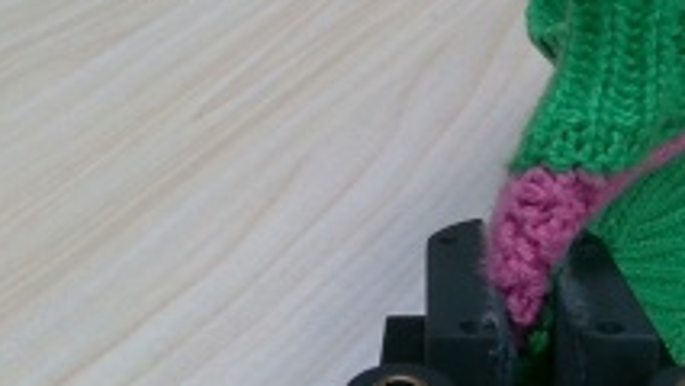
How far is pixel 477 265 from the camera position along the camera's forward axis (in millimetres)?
95

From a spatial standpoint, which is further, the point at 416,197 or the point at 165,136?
the point at 165,136

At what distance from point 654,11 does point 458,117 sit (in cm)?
17.8

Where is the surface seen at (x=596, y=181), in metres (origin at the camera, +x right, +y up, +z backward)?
(0.032, 0.001, -0.086)

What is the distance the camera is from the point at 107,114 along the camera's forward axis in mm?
281

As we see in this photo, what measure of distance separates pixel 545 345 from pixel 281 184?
16.7cm

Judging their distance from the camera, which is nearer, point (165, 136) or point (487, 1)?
point (165, 136)

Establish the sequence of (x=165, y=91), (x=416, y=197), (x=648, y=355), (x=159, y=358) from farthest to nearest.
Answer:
(x=165, y=91)
(x=416, y=197)
(x=159, y=358)
(x=648, y=355)

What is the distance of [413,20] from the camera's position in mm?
296

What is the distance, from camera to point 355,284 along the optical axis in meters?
0.217

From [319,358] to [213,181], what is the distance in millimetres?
80

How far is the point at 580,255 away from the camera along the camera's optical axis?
9.3cm

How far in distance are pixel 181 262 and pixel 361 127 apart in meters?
0.080

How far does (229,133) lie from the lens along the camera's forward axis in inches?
10.49

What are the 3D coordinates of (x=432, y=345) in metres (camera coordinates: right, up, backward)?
(0.010, -0.018, -0.079)

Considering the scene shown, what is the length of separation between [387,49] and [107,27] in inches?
4.76

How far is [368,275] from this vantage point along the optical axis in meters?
0.218

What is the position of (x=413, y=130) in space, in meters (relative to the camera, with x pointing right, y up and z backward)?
(0.026, 0.023, -0.255)

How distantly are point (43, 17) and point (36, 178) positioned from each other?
0.096 metres

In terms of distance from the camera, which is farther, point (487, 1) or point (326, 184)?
point (487, 1)

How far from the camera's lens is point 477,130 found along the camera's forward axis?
9.89 inches

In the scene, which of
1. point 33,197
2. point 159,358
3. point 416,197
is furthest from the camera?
point 33,197

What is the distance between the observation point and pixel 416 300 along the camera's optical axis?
21.0 cm
